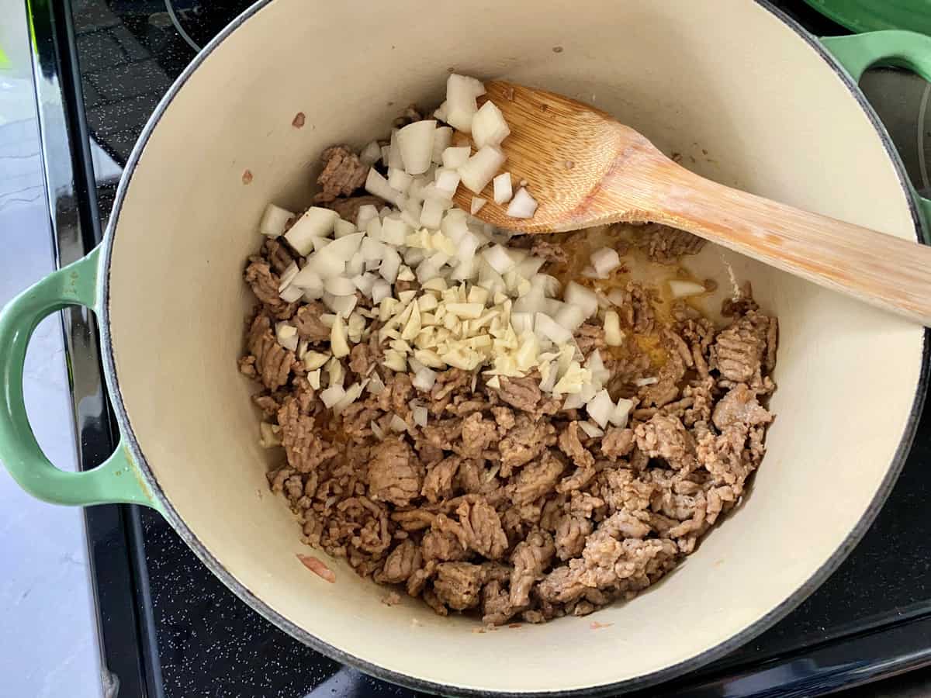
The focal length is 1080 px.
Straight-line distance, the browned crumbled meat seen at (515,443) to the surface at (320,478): 2.9 inches.
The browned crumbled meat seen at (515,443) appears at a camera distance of 15.7 inches.
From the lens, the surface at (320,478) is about 15.8 inches away.
